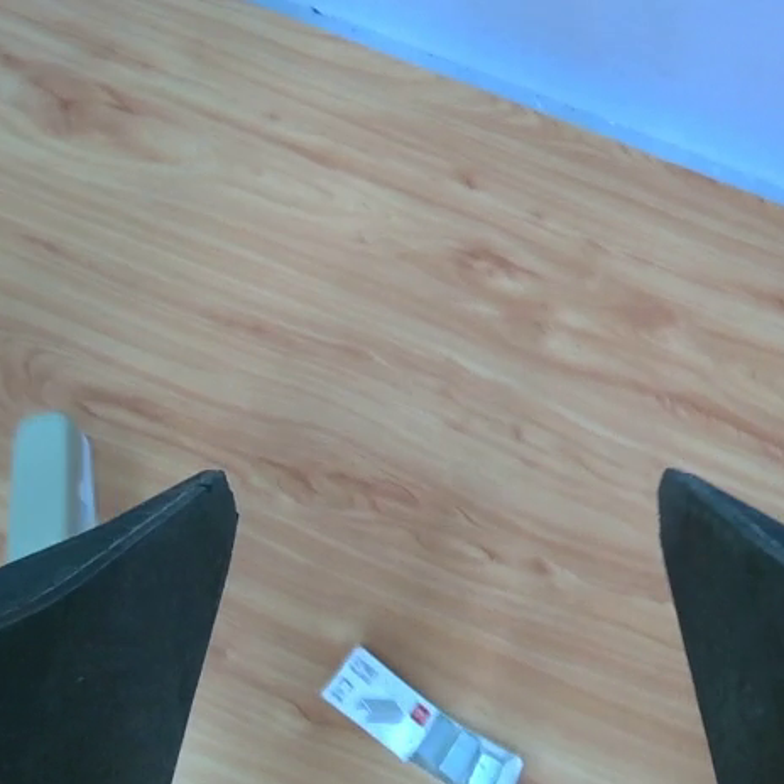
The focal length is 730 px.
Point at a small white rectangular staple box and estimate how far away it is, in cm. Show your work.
Pixel: (430, 742)
Endpoints: (406, 761), (441, 711)
Size in pixels = √((441 - 406)² + (761 - 711)²) = 61 px
Physical size ≈ 2.9 cm
Depth = focal length × physical size / size in pixels = 730 × 2.9 / 61 = 34.7 cm
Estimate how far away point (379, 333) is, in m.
0.468
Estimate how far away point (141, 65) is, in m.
0.532
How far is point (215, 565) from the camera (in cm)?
13.7
